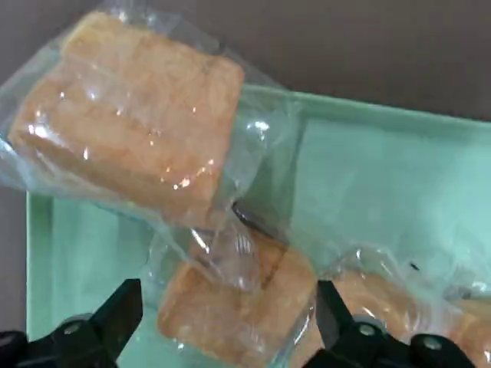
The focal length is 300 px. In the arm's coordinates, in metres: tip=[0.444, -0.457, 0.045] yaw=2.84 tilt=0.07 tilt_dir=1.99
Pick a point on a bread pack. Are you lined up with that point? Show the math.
Bread pack: pixel (237, 307)
Where the gripper would land: (231, 280)
Gap right in the picture ≈ 0.004 m
Gap up in the picture ≈ -0.015 m
Picture right, in the arm's axes = (cos(yaw), sin(yaw)) = (cos(2.84), sin(2.84)) = (-0.955, 0.297)
Picture up, in the arm's axes = (-sin(yaw), cos(yaw)) = (-0.297, -0.955)
Move = gap right × picture right + gap up × picture up = 0.004 × (-0.955, 0.297) + (-0.015) × (-0.297, -0.955) = (0.001, 0.016) m
New position = tip + move = (0.444, -0.457) + (0.001, 0.016) = (0.445, -0.441) m
Length of the move = √(0.001² + 0.016²) = 0.016 m
Lined up (within 0.02 m)? 0.016 < 0.02, so yes
